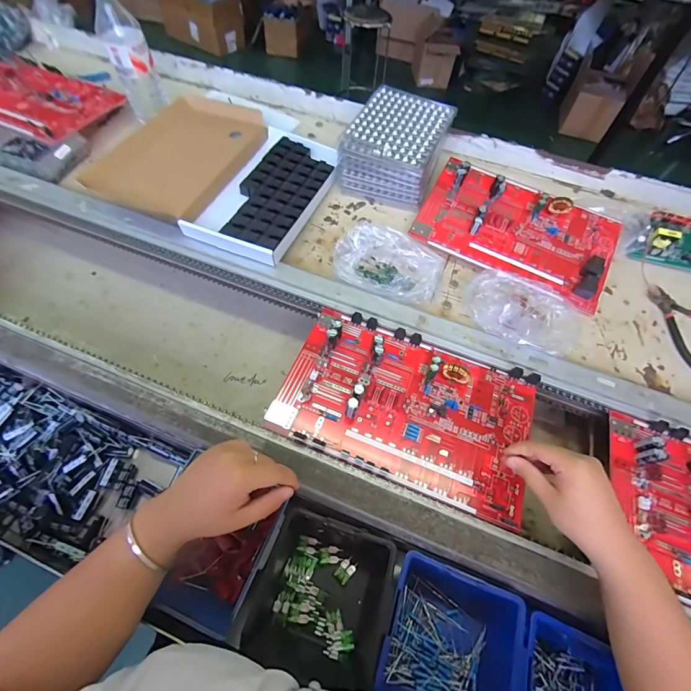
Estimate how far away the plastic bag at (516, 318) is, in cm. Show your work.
Endpoints: (465, 290), (580, 335)
Physical size ≈ 18.2 cm
Size in the image = √((580 − 465)² + (335 − 290)²) = 123 px
Focal length ≈ 350 px
Depth = focal length × physical size / size in the image = 350 × 18.2 / 123 = 51.8 cm
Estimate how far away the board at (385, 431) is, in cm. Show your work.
Endpoints: (272, 399), (523, 507)
Physical size ≈ 34.9 cm
Size in the image = √((523 − 272)² + (507 − 399)²) = 273 px
Depth = focal length × physical size / size in the image = 350 × 34.9 / 273 = 44.7 cm
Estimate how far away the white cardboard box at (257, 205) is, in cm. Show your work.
Endpoints: (301, 136), (222, 249)
Physical size ≈ 24.4 cm
Size in the image = √((301 − 222)² + (249 − 136)²) = 138 px
Depth = focal length × physical size / size in the image = 350 × 24.4 / 138 = 61.9 cm
